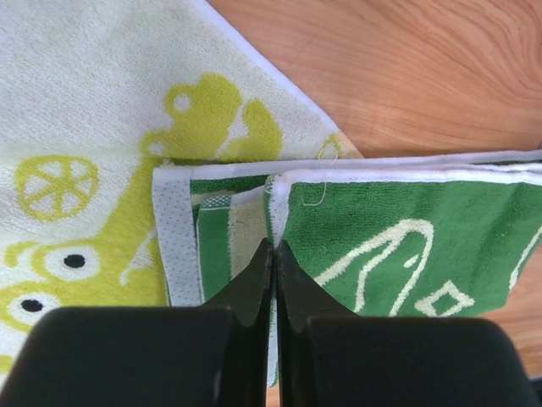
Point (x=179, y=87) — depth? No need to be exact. 13 cm.
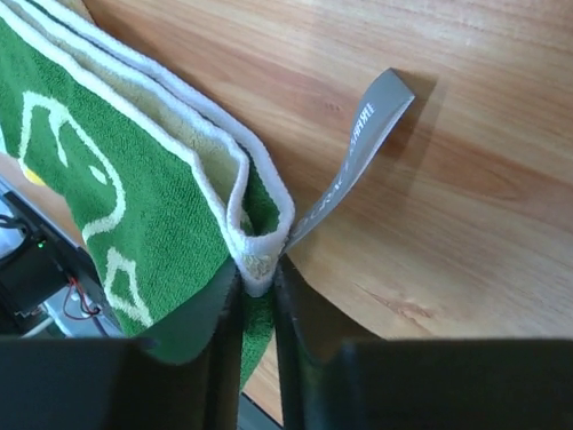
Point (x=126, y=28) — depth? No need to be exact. 16 cm.
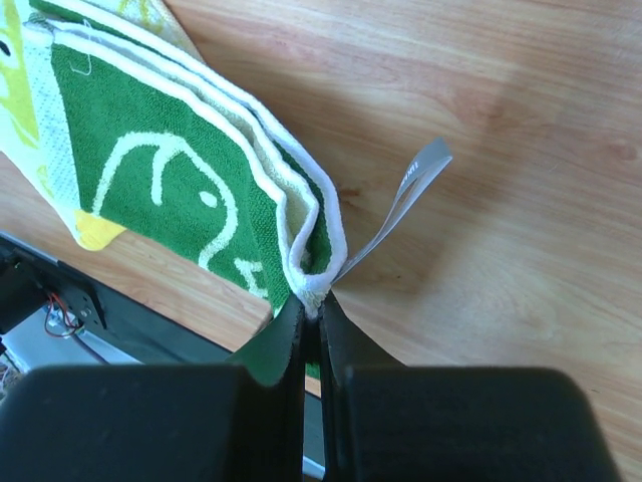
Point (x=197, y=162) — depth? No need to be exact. 20 cm.
